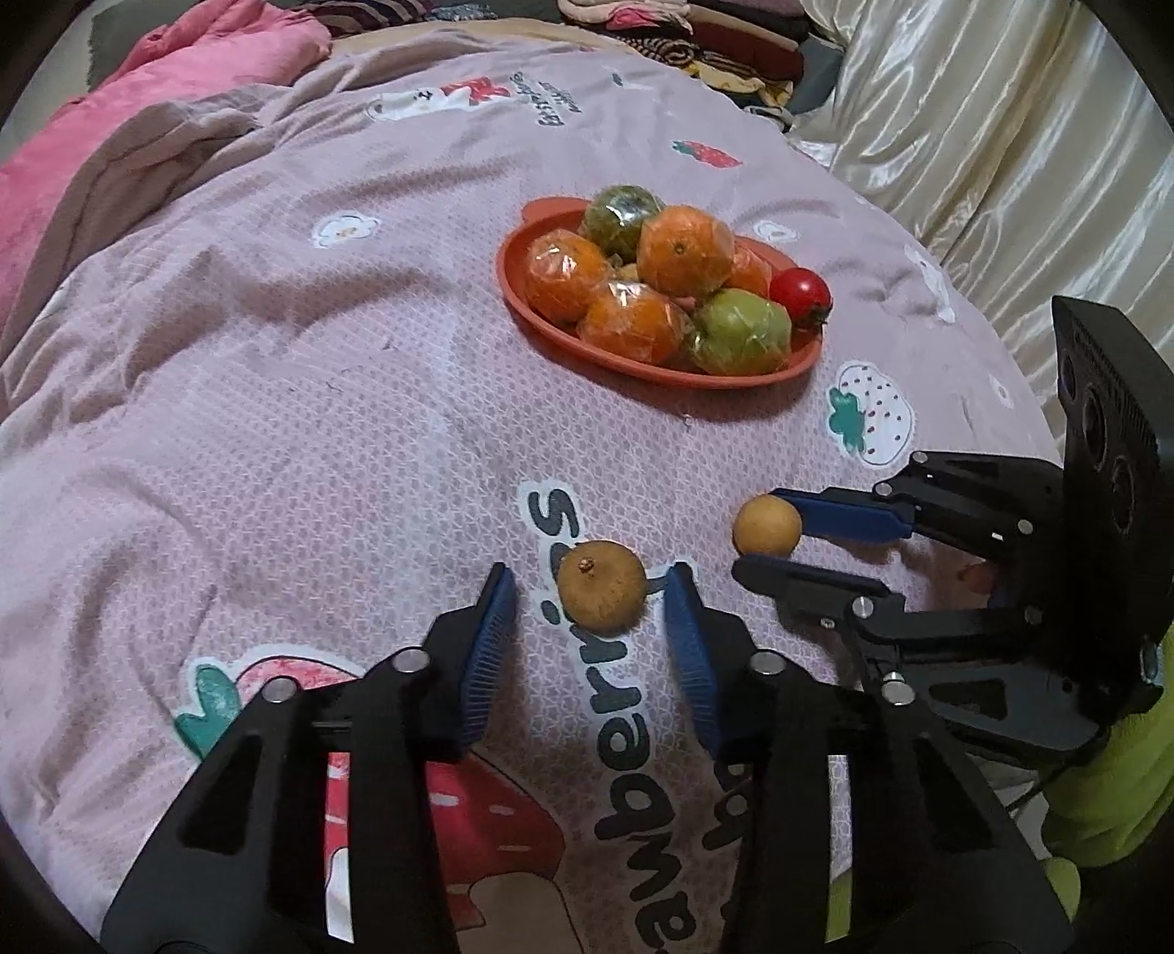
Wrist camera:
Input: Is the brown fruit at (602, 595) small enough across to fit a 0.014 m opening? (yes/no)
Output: no
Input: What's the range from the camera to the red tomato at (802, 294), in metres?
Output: 0.176 m
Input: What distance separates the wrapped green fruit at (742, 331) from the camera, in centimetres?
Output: 16.1 cm
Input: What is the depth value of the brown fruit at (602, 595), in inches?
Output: 4.8 in
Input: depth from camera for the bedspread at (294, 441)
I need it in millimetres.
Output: 126 mm
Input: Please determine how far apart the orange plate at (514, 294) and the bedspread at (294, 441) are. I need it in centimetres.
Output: 10.4 cm
